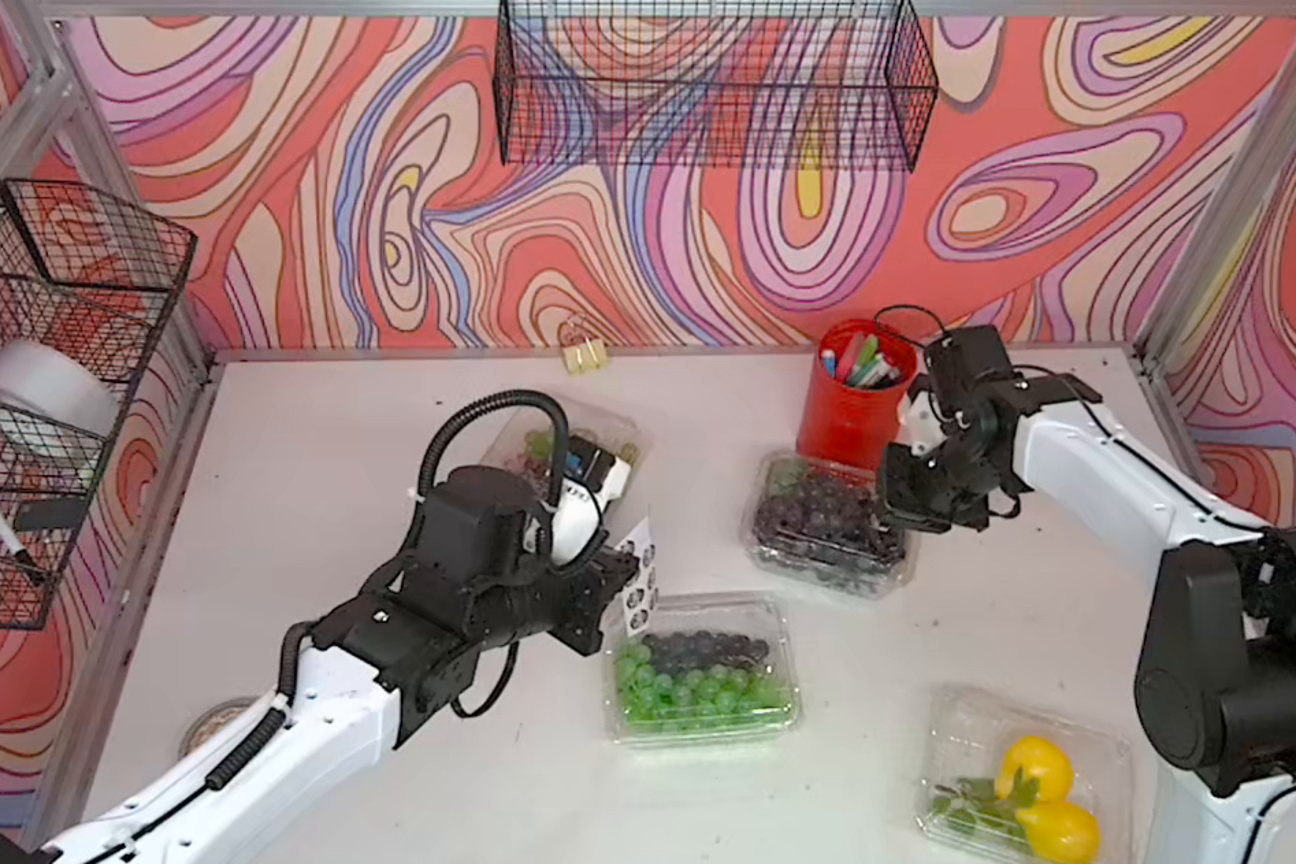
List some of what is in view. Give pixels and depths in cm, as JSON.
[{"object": "clear box with lemons", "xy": [994, 785], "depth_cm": 84.9}]
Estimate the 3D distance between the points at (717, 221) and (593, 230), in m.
0.142
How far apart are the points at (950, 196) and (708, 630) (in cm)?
55.2
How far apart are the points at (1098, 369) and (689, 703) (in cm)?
69.6
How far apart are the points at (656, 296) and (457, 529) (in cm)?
66.3
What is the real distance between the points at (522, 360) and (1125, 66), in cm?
73.2
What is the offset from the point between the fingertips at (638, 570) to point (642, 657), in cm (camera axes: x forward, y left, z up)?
12.0, -0.4, -9.5
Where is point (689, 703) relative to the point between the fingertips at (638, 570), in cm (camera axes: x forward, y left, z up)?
7.8, -4.5, -12.7
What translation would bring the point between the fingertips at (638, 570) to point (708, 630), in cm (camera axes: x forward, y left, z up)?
15.2, -6.8, -7.6
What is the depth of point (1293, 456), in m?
1.012
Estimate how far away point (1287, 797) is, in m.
0.557
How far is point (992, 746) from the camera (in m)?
0.914
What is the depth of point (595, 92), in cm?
101.7
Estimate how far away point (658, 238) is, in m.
1.148
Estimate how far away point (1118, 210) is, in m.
1.123
